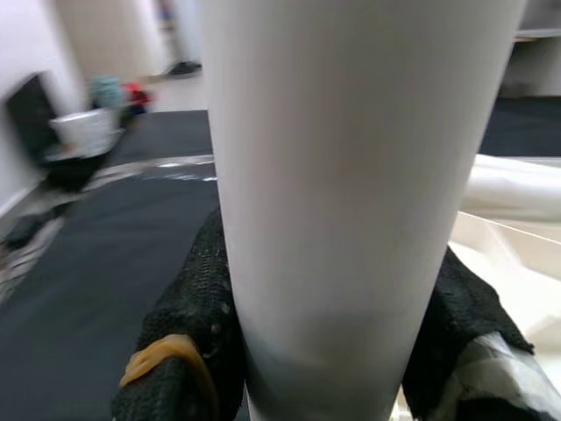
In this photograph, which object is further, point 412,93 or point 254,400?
point 254,400

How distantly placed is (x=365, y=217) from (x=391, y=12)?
26 millimetres

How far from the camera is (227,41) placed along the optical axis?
0.142 ft

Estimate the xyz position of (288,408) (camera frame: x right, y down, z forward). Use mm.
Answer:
(1, 35, 61)

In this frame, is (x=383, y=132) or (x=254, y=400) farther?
(x=254, y=400)

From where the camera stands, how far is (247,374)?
6.4 cm

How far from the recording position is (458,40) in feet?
0.130

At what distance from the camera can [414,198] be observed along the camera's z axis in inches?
1.96

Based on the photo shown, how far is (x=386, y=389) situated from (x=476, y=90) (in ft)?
0.166

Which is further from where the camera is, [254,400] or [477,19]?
[254,400]

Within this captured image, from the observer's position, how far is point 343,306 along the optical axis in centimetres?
5.1

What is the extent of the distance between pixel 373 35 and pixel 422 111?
0.011 meters

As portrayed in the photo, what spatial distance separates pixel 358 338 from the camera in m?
0.053

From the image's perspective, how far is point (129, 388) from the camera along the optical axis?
56 mm

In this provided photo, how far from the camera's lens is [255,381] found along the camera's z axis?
0.207 ft

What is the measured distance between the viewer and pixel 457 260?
0.069 m

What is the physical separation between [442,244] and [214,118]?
41 millimetres

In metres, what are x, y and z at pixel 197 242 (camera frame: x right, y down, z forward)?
(-0.017, 0.007, 0.070)

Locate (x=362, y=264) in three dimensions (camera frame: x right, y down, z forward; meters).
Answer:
(0.012, 0.008, 0.052)

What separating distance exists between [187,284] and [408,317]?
0.121 ft

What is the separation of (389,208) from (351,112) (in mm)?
16
